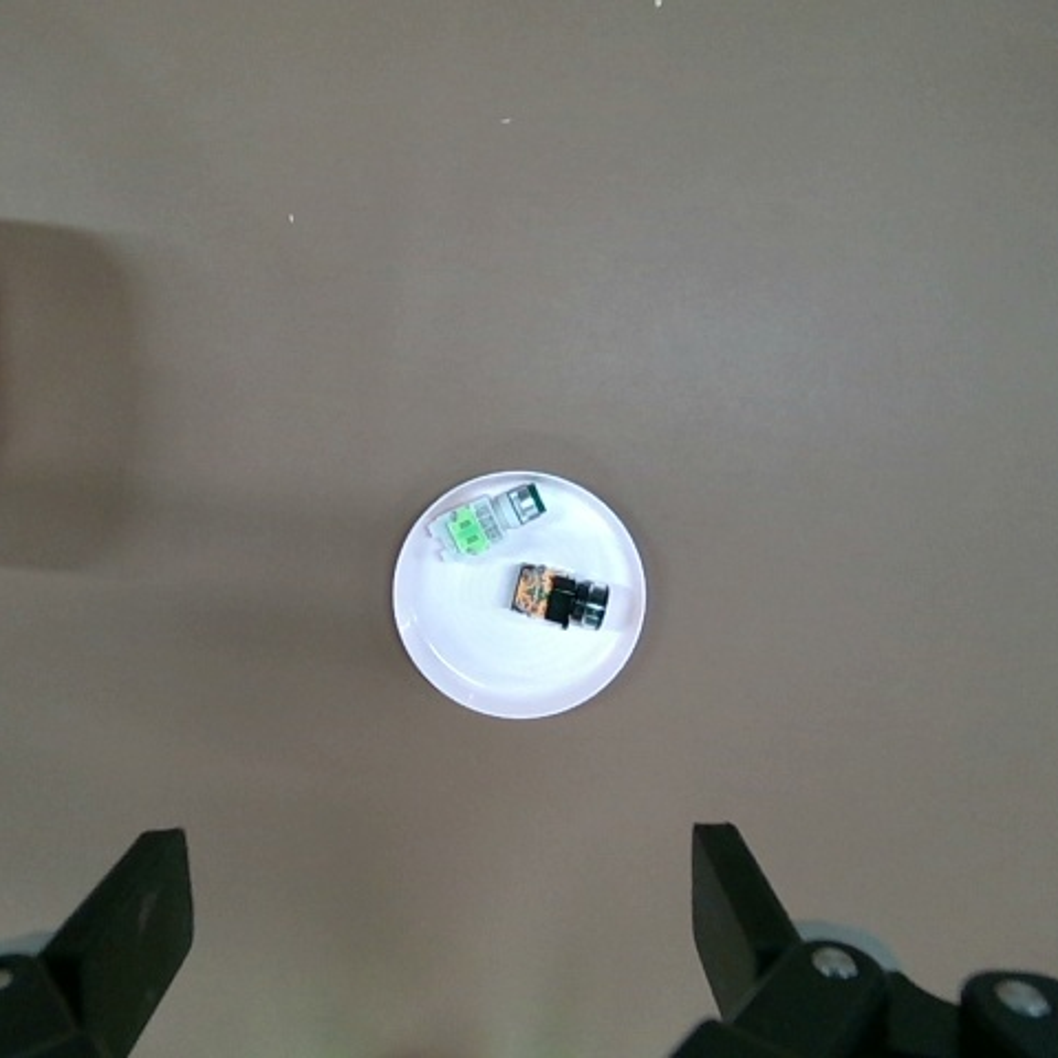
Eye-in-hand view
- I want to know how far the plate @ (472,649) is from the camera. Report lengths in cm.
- About 64.7 cm.
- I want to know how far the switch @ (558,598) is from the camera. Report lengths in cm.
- About 62.6 cm.
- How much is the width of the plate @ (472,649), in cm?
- About 18.6 cm.
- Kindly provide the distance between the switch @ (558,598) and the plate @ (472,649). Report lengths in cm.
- About 7.8 cm.
